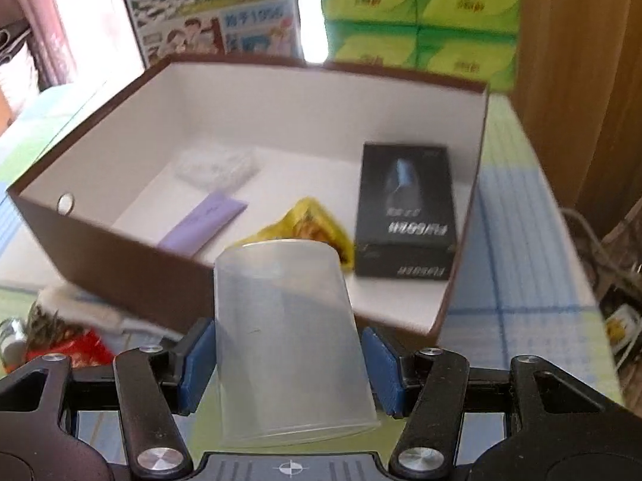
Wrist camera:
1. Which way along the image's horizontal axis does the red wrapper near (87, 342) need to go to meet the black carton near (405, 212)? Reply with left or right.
Right
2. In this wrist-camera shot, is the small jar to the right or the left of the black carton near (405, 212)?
Left
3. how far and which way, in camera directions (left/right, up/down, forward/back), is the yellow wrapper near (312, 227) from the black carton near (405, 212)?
Left: 2.8 inches, down: 0.5 inches, forward: 1.6 inches
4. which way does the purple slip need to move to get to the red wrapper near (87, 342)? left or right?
Left
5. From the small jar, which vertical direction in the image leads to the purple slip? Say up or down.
Up
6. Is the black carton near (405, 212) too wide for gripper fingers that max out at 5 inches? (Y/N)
N
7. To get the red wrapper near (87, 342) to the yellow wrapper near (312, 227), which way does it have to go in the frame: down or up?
Up
